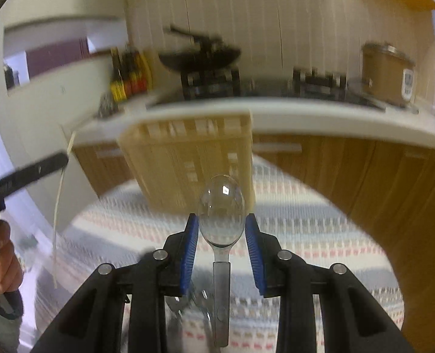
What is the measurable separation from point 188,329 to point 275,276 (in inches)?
6.94

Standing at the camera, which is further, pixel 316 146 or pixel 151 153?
pixel 316 146

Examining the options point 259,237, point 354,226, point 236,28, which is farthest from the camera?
point 236,28

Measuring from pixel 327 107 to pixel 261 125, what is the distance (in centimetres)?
17.9

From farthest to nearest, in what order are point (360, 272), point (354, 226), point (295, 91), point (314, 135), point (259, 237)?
1. point (295, 91)
2. point (314, 135)
3. point (354, 226)
4. point (360, 272)
5. point (259, 237)

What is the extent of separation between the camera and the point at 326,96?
444 millimetres

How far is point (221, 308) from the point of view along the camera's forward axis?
10.1cm

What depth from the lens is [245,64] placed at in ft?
2.636

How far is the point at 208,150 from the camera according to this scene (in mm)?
217

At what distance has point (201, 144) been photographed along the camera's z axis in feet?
0.698

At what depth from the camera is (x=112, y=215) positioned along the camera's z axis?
32.7 cm

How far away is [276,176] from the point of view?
352mm

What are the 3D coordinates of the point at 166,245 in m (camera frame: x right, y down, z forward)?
(-0.027, 0.036, 0.090)

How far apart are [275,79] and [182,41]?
0.519m

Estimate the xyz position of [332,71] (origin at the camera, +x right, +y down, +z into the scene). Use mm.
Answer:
(589, -546, 716)

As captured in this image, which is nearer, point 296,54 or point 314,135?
point 314,135

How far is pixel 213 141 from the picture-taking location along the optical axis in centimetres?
20.7

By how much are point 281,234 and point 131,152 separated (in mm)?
245

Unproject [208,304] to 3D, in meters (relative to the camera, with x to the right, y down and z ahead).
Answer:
(-0.012, 0.155, 0.187)

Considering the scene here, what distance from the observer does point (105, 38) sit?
0.736 m

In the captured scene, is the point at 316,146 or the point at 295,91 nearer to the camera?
the point at 316,146

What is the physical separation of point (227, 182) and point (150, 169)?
0.162m

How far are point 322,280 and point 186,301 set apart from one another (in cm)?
18.9
